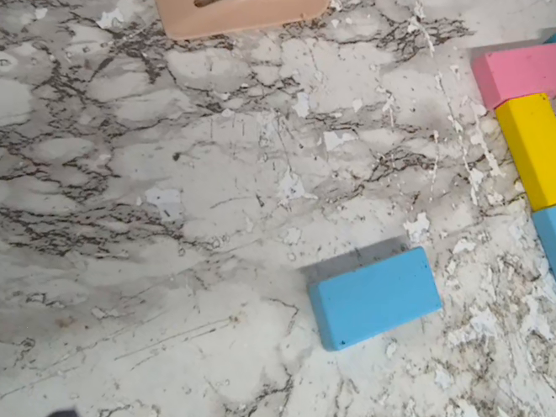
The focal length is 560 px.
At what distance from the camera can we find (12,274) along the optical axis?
0.809 ft

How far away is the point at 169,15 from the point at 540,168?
0.696ft

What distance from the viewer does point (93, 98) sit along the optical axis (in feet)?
0.88

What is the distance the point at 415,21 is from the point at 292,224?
0.464 feet

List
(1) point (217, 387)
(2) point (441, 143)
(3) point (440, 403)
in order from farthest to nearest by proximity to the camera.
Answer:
(2) point (441, 143)
(3) point (440, 403)
(1) point (217, 387)

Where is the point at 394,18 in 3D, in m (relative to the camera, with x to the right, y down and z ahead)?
(0.070, -0.105, 0.318)

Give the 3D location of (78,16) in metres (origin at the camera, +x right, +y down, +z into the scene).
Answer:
(-0.095, -0.088, 0.275)

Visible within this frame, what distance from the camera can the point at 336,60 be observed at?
302mm

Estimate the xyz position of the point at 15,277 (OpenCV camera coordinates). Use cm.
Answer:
(-10.3, 2.3, 24.7)

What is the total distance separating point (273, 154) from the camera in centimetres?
28.3

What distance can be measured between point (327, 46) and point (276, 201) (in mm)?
88

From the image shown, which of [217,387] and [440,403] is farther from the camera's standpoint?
[440,403]

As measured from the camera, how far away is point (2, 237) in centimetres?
24.8

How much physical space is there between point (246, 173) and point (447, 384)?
0.14m

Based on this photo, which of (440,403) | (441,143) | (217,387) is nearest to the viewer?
(217,387)

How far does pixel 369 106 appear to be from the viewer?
0.30 m

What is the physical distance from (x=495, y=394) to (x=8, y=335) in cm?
21.9

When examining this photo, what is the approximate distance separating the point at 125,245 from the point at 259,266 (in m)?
0.06

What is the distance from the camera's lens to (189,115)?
0.28 m

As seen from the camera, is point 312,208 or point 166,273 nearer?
point 166,273

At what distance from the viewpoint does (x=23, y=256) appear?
9.80 inches

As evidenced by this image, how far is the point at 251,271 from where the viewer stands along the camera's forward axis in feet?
0.88

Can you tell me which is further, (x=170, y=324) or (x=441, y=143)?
(x=441, y=143)
